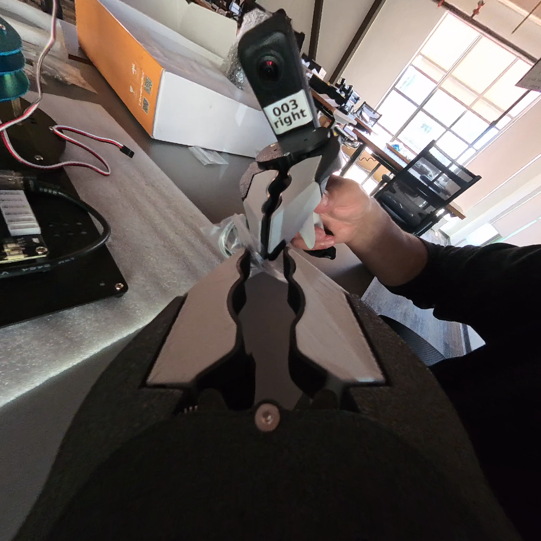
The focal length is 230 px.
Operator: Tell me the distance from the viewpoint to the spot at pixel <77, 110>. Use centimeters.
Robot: 27.8 centimeters
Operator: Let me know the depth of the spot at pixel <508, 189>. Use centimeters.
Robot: 448.5 centimeters
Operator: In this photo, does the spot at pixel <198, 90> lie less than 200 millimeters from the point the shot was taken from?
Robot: no
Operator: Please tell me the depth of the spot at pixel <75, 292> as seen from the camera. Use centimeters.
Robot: 14.8 centimeters
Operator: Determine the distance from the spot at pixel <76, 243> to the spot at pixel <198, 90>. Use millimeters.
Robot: 277 millimeters
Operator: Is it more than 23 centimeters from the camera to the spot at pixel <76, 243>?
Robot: no
